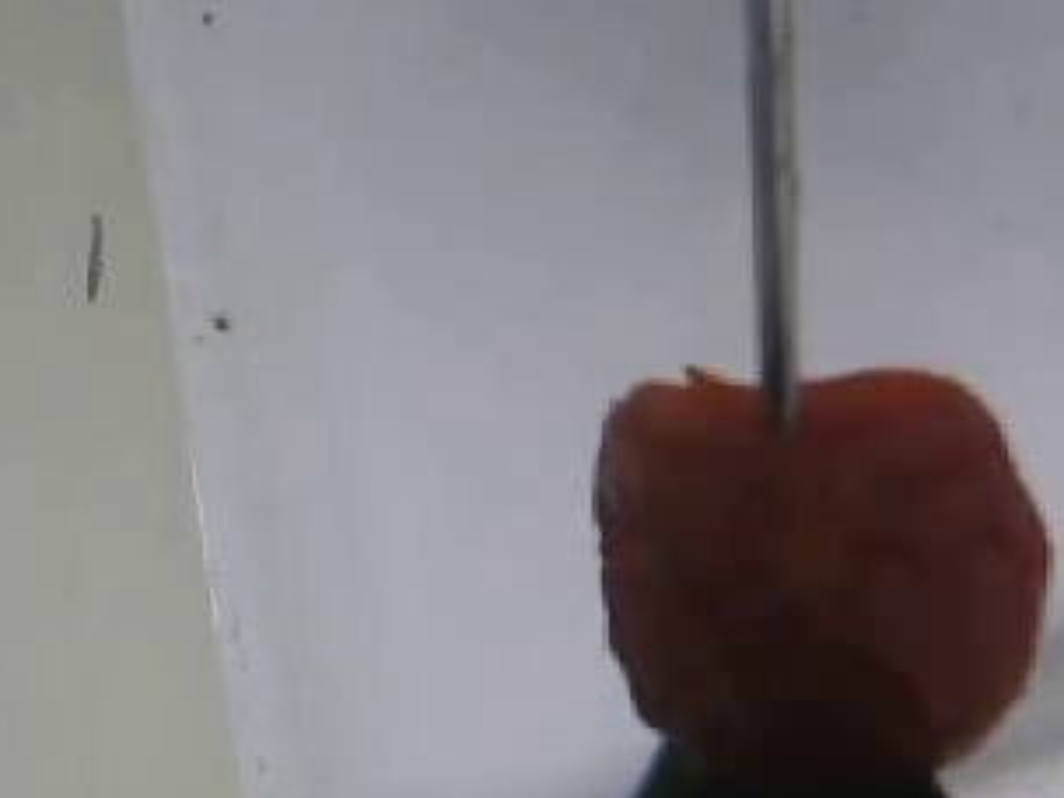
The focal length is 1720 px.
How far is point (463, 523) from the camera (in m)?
0.217
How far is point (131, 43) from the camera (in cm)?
26.0
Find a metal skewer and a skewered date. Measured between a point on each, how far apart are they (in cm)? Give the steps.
Metal skewer: pixel (764, 1), depth ~ 22.3 cm
Skewered date: pixel (824, 572), depth ~ 9.8 cm
Difference in the image plane ~ 5.8 cm
Depth difference = 22.3 - 9.8 = 12.5 cm
Distance = sqrt(difference in the image plane**2 + depth difference**2) = sqrt(5.8**2 + 12.5**2) = 13.8 cm
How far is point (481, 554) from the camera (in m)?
0.215
